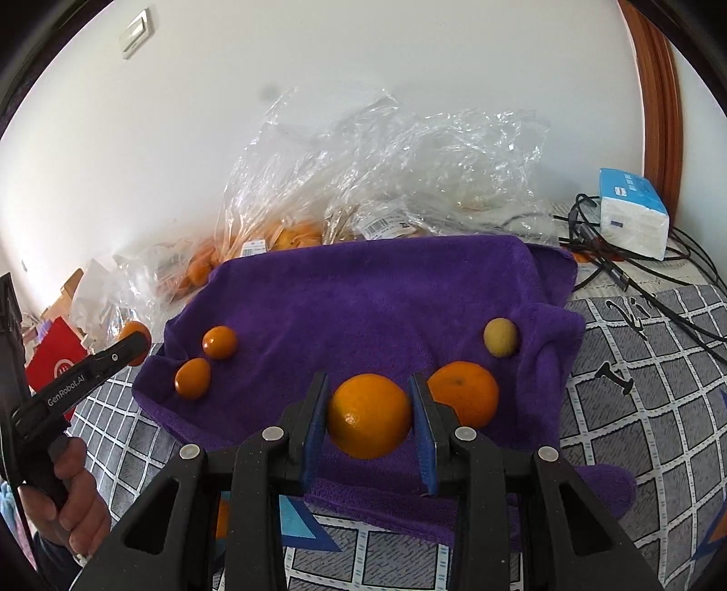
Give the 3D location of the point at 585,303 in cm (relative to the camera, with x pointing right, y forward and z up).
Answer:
(17.1, 17.3, 0.5)

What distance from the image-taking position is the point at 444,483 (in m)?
0.063

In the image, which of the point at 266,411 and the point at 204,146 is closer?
the point at 266,411

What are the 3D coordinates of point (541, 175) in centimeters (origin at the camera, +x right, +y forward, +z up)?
(24.6, 30.8, 19.0)

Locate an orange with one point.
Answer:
(368, 414)

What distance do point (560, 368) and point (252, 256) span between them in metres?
0.316

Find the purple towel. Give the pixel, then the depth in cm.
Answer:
(372, 299), 24.1 cm

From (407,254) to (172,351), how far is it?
25.0cm

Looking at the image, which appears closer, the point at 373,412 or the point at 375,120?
the point at 373,412

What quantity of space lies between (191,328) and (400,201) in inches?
10.21

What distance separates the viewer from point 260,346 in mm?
236

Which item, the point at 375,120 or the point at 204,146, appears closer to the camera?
the point at 375,120

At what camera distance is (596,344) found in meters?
0.146

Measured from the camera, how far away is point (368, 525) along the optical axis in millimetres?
117

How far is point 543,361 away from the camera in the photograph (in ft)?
0.413

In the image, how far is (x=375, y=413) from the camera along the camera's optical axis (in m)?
0.095

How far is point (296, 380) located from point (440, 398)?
0.364 ft

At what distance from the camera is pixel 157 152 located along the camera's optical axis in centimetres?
34.6

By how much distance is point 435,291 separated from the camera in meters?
0.227
